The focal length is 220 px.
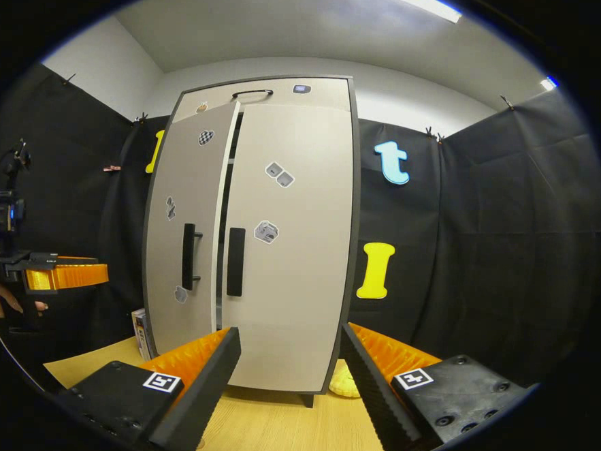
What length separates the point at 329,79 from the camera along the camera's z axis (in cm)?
51.5

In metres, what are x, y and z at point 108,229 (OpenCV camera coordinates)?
(-1.288, 0.016, 1.045)

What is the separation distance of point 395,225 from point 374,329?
0.651 m

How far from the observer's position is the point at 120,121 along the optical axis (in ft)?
3.373

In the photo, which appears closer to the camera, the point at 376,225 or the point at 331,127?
the point at 331,127

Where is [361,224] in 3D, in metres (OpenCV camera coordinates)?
(0.311, -0.007, 1.084)

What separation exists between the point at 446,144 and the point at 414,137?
21.5 centimetres

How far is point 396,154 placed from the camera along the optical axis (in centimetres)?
110.5

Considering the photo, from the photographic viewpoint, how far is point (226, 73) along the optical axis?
53.10 inches

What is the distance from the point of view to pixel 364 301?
3.445 ft

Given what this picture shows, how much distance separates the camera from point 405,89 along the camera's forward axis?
50.21 inches

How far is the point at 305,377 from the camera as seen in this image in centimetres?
39.7

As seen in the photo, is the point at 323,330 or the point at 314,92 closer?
the point at 323,330

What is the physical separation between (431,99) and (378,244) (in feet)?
4.776

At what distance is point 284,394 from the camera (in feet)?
1.716

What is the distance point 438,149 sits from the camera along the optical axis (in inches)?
42.85

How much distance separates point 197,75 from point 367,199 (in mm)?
1907

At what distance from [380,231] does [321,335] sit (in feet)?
2.626

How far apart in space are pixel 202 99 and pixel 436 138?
133.8 cm

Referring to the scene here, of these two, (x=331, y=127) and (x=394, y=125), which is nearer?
(x=331, y=127)

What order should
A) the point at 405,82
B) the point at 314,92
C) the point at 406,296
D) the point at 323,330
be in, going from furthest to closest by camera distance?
the point at 405,82 → the point at 406,296 → the point at 314,92 → the point at 323,330

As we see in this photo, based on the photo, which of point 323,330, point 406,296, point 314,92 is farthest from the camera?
point 406,296

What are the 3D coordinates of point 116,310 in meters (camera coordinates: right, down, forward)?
(-1.268, 0.663, 0.989)
